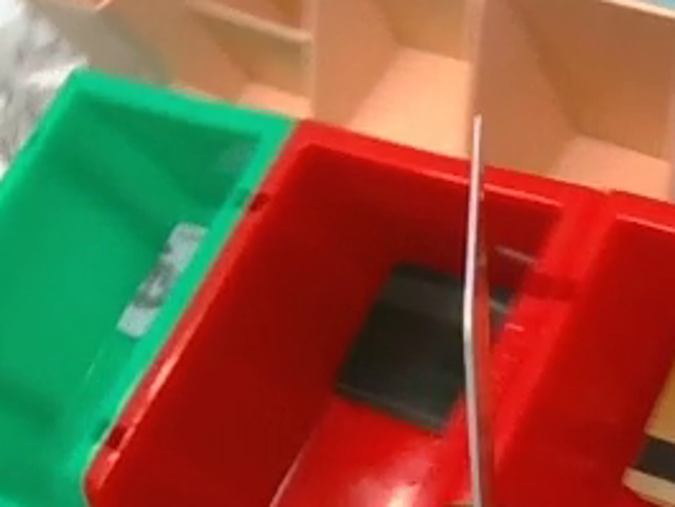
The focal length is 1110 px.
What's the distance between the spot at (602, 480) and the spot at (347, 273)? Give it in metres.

It comes to 0.127 m.

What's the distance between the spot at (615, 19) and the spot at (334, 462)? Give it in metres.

It comes to 0.184 m.

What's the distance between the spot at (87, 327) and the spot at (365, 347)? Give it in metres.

It comes to 0.132 m.

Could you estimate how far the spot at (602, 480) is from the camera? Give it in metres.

Close to 0.332 m.

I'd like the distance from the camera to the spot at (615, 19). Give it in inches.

It's about 13.6 in away.

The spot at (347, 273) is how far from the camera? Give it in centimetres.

41.1 cm, roughly.

